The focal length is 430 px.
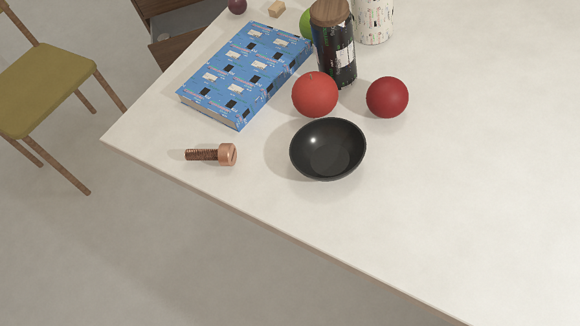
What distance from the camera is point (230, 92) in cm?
76.2

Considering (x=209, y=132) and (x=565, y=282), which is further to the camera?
(x=209, y=132)

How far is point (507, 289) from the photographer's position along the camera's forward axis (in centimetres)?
51.1

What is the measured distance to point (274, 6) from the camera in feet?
2.952

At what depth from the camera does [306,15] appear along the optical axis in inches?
31.07

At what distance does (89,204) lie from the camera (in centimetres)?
193.1

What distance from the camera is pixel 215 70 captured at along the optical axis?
80.4 cm

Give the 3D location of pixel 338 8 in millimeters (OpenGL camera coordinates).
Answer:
(72, 232, -638)

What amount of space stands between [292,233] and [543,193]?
34.3cm

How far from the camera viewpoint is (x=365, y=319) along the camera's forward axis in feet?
4.641

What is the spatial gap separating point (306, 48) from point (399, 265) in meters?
0.441

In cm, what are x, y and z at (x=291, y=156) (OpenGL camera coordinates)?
(0.2, 0.9, -64.1)

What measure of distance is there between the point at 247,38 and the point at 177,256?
3.646ft

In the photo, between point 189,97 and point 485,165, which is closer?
point 485,165

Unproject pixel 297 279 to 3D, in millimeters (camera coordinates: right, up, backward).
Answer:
(27, -420, -1539)

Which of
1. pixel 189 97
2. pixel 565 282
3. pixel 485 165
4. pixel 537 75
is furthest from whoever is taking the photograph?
pixel 189 97

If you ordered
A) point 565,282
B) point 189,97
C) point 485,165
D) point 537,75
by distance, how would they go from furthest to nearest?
point 189,97 → point 537,75 → point 485,165 → point 565,282

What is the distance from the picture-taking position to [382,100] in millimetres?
647

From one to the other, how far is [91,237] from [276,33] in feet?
4.632

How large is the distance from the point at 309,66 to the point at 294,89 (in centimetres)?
13.1

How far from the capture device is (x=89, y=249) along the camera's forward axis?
179.0cm

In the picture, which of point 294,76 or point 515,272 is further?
point 294,76

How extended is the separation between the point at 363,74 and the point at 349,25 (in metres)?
0.129
